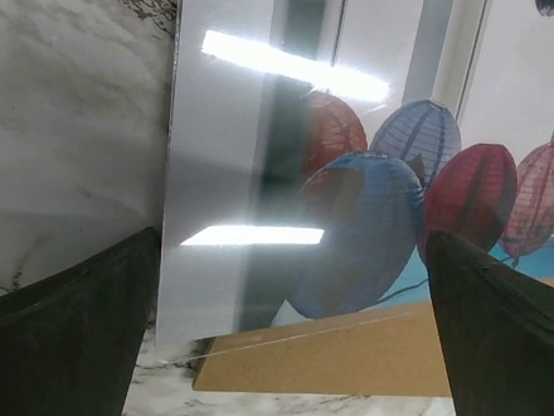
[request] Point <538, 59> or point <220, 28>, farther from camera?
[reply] Point <538, 59> is further away.
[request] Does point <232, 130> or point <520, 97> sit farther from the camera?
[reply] Point <520, 97> is more distant.
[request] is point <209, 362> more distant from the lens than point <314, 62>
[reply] Yes
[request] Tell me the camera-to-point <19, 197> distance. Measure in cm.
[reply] It's roughly 13.6 cm from the lens.
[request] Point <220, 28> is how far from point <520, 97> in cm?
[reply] Approximately 13.8 cm.
